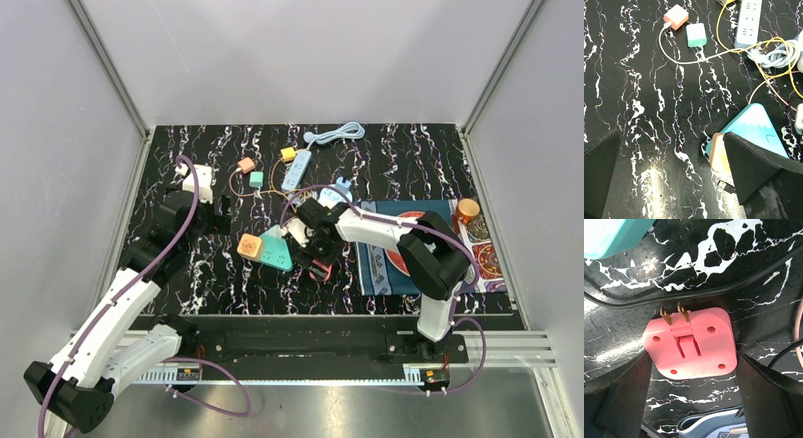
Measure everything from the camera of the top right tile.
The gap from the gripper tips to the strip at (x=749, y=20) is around 37.2 cm.
